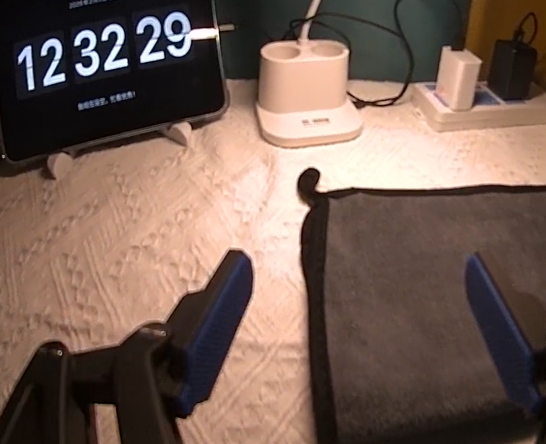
The camera sees the spot at <388, 108> at a depth of 40.4 cm.
In this photo, of the counter at <110, 244> and the spot at <361, 119>, the one closer to the camera is the counter at <110, 244>.
The spot at <167, 239> appears at a camera distance of 27.7 cm.
In the depth comparison of the spot at <358, 10> and the spot at <417, 327>, the closer one is the spot at <417, 327>.
